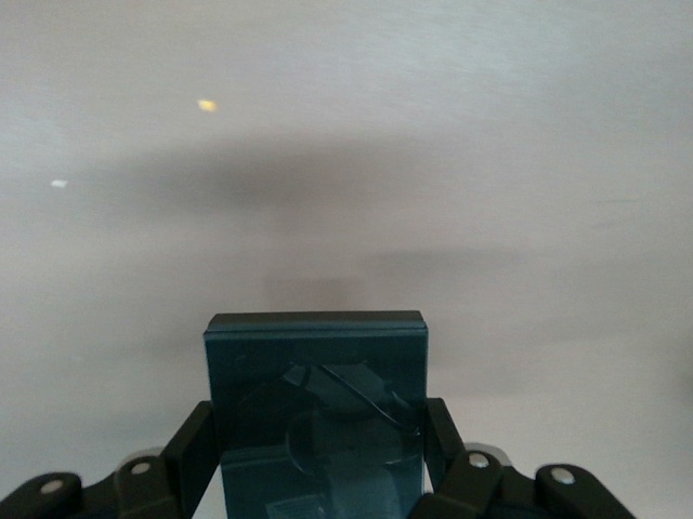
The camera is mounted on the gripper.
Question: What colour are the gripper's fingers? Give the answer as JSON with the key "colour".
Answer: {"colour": "black"}

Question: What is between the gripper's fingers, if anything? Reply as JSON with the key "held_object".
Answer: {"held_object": "a glossy, dark rectangular object"}

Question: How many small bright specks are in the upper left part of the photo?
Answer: Two specks

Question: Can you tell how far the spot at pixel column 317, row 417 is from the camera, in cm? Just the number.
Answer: 13.5

